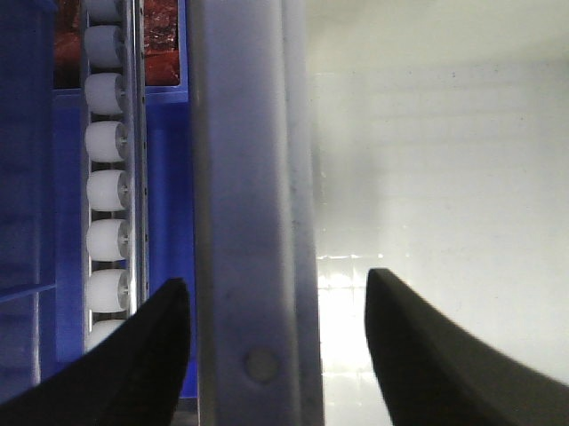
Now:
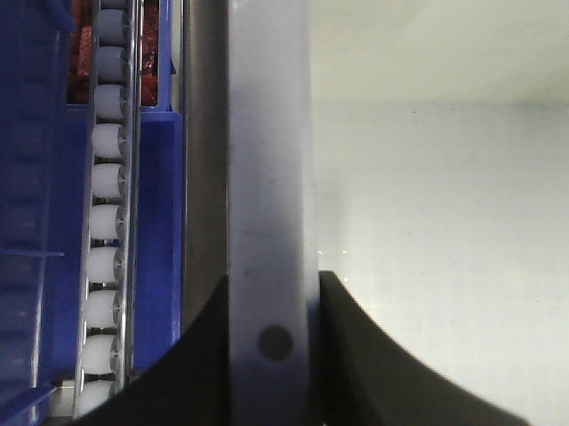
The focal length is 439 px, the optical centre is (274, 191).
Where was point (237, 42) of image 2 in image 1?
moved
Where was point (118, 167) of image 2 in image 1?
[119, 174]
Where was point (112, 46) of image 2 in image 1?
[104, 25]
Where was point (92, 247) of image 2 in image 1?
[94, 269]
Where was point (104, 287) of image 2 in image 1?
[110, 316]
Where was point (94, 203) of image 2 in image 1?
[93, 218]
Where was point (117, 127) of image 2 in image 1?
[115, 125]
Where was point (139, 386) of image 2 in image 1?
on the gripper
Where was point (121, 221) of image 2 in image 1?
[125, 238]
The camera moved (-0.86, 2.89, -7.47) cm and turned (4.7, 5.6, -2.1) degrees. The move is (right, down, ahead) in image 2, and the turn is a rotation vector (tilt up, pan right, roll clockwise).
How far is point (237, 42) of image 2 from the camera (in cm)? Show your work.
In image 1: it moved, so can't triangulate
Depth ≈ 9.7 cm
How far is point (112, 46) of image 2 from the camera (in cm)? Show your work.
In image 1: (104, 25)
Lens distortion: small
Without the rotation = (104, 25) rotated by (-4.7, -5.6, 2.1) degrees = (64, 52)
Parallax in x = 64 − 112 = -48 px
Pixels from centre = 64 − 274 = -210 px
Depth = (focal length × move right − pixels from centre × move ahead) ÷ parallax = (439 × (-0.86) − (-210) × (-7.47)) ÷ (-48) = (-377.54 − 1568.7) ÷ (-48) = -1946.24 ÷ (-48) = 40.5 cm
